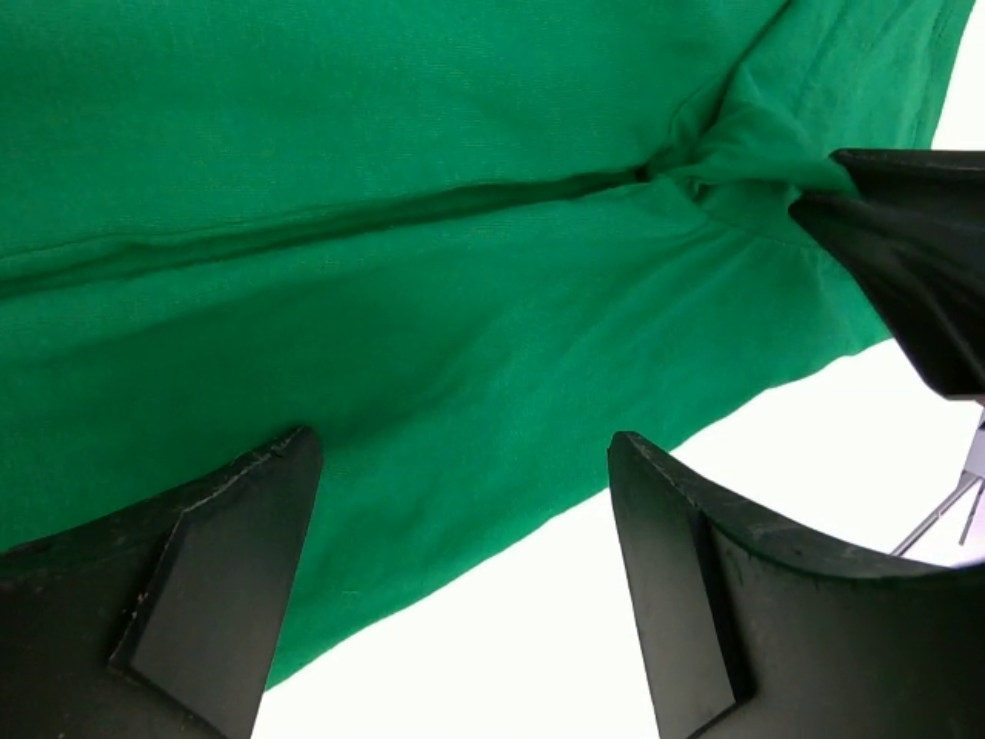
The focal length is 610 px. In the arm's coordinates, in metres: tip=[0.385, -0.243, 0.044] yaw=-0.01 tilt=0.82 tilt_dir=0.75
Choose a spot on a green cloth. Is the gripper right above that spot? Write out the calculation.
Green cloth: at (374, 222)
Spot straight below the gripper: (417, 416)
Error right in the image ~ -0.011 m
Error up in the image ~ 0.053 m
Image right, in the arm's axes = (cos(yaw), sin(yaw)) = (cos(-0.01), sin(-0.01)) = (1.000, -0.010)
Image up, in the arm's axes = (-sin(yaw), cos(yaw)) = (0.010, 1.000)
Move = error right * image right + error up * image up = -0.011 * (1.000, -0.010) + 0.053 * (0.010, 1.000) = (-0.010, 0.053) m
Target = tip + move = (0.385, -0.243) + (-0.010, 0.053) = (0.375, -0.190) m
Length of the move = sqrt((-0.010)**2 + 0.053**2) = 0.054 m
Lined up (within 0.02 m)? 0.054 >= 0.02, so no
